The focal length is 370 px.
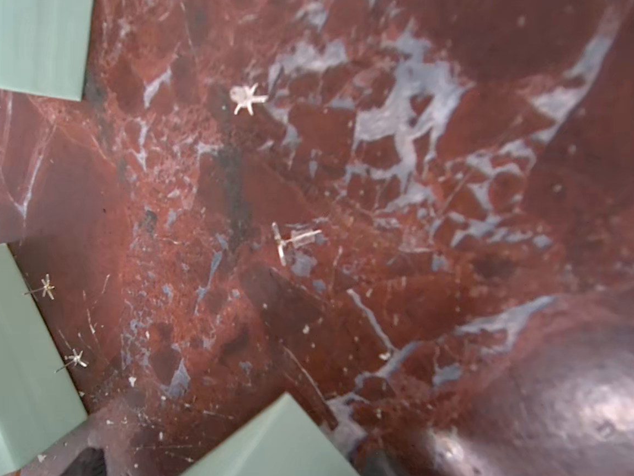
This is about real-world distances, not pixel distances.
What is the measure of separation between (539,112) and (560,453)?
77mm

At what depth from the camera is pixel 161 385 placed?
0.141 m

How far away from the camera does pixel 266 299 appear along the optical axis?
12.2 centimetres

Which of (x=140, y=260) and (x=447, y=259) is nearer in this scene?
(x=447, y=259)

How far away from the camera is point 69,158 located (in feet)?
0.444

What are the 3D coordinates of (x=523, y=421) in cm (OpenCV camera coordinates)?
(5.1, 4.4, 10.8)

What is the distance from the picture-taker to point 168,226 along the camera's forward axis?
128mm

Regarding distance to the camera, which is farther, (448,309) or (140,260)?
(140,260)

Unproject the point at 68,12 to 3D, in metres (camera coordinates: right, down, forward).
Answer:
(-0.083, -0.071, 0.112)

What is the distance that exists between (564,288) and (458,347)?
0.026m

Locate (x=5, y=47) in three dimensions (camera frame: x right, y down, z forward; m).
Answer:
(-0.093, -0.054, 0.096)

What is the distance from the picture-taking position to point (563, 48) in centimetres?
9.4

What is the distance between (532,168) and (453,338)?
4.3cm

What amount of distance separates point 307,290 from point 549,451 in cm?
7.0

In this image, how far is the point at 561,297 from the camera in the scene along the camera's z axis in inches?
4.01

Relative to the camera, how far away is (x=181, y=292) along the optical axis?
13.1 centimetres

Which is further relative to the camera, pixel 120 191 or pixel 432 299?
pixel 120 191

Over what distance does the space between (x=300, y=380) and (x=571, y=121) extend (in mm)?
93

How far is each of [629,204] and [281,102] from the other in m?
0.082

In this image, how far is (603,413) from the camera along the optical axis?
10.4 cm

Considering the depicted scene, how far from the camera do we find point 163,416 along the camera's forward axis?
0.143 m
